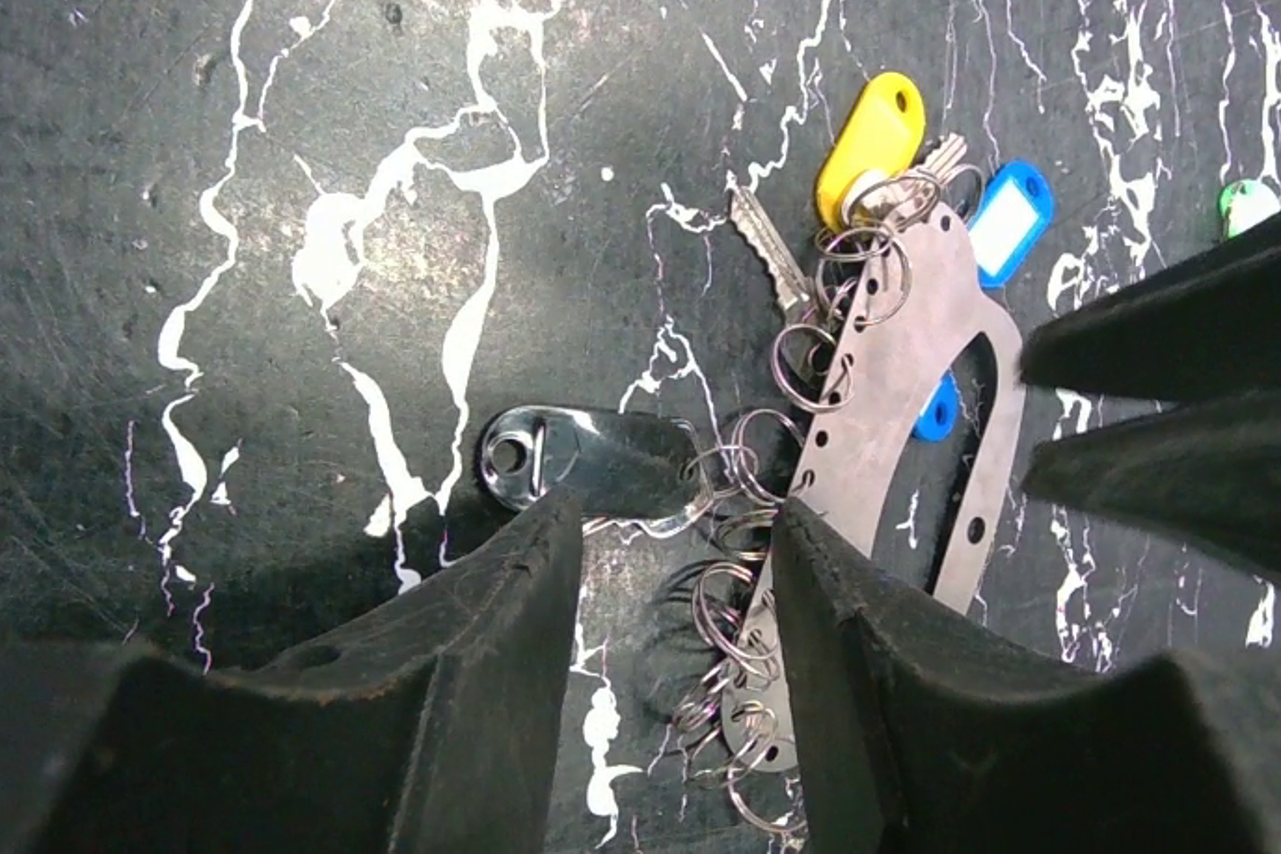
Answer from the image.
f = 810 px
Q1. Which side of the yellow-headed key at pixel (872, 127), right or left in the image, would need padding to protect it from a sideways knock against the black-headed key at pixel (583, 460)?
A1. Left

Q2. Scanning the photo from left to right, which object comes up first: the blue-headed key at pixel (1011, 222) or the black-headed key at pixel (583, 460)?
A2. The black-headed key

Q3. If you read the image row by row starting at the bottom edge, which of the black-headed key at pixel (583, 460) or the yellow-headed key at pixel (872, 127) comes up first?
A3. The black-headed key

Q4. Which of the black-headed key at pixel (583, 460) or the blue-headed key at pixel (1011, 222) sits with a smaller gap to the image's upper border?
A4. The blue-headed key

